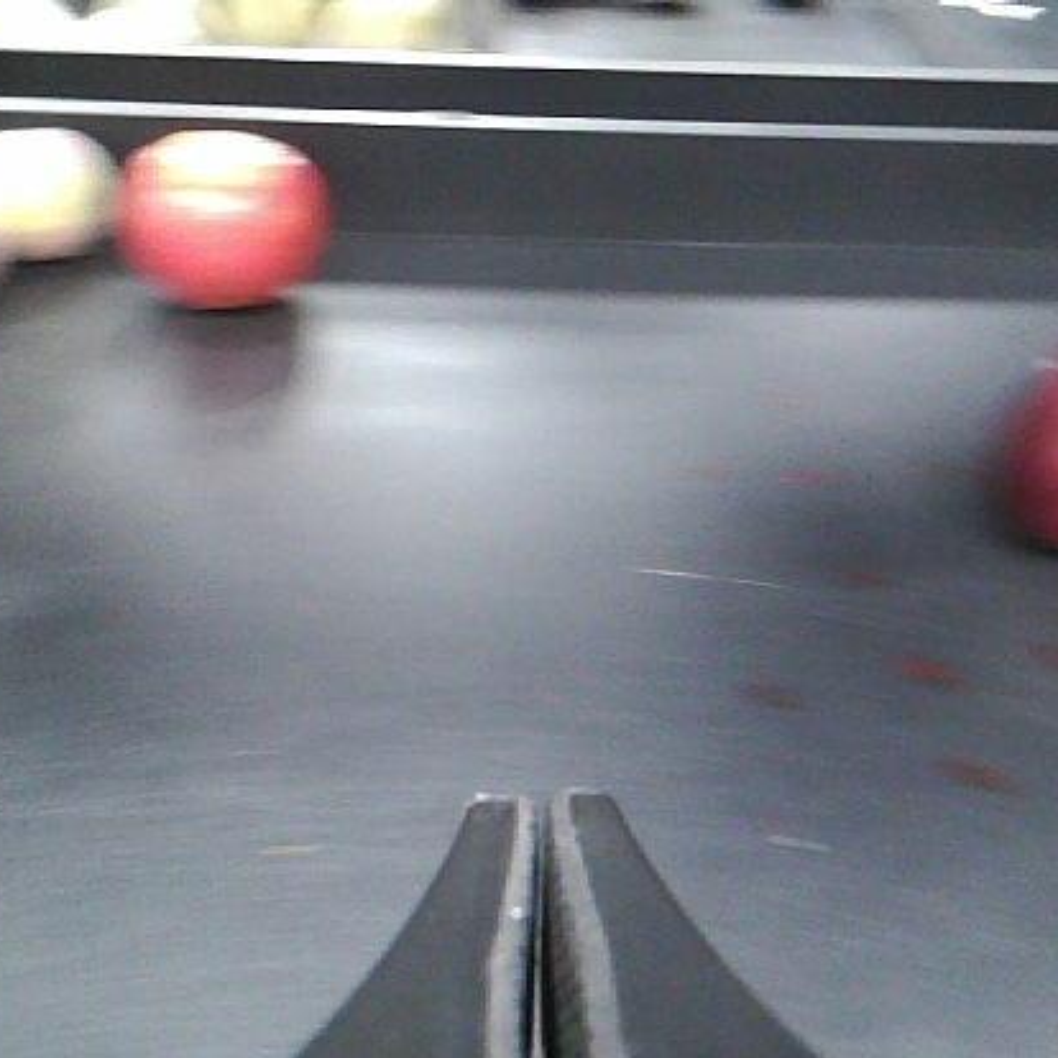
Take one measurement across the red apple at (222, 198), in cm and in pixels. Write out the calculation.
True size ≈ 9.8 cm
Edge pixels: (222, 131), (222, 307)
Size in the image = 307 − 131 = 176 px
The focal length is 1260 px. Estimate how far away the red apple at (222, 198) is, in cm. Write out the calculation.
Distance from the camera = focal length × true size ÷ size in the image = 1260 × 9.8 ÷ 176 = 70.2 cm
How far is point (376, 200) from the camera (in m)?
0.819
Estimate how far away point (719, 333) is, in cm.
73.1
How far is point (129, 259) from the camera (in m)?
0.781
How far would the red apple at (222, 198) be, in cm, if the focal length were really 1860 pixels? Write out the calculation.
Distance from the camera = focal length × true size ÷ size in the image = 1860 × 9.8 ÷ 176 = 103.6 cm
